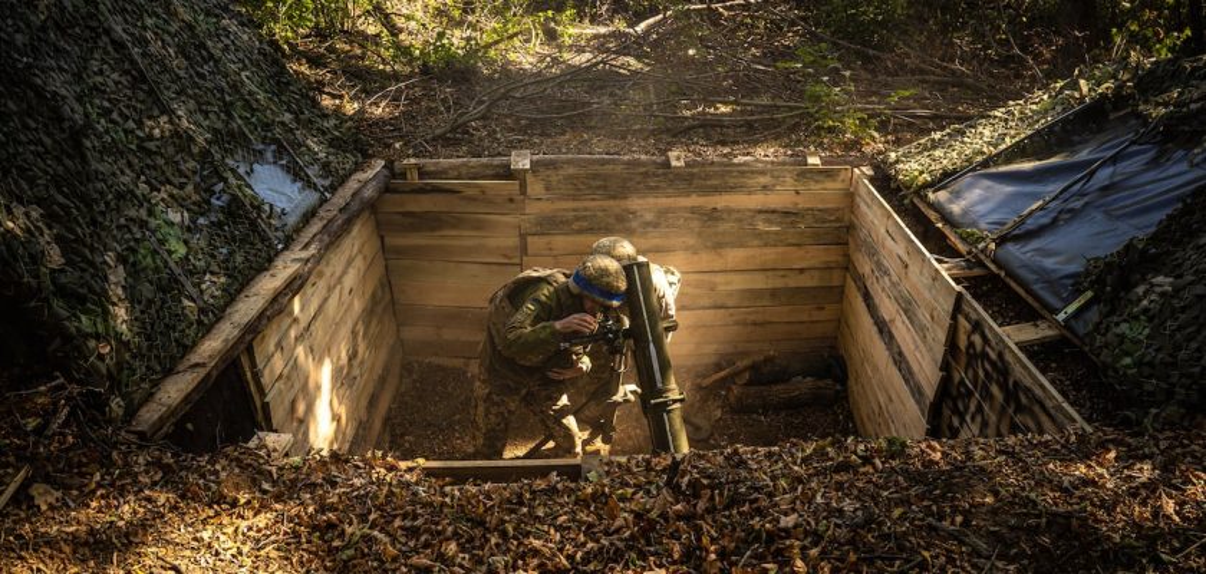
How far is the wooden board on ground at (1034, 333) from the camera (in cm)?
415.6
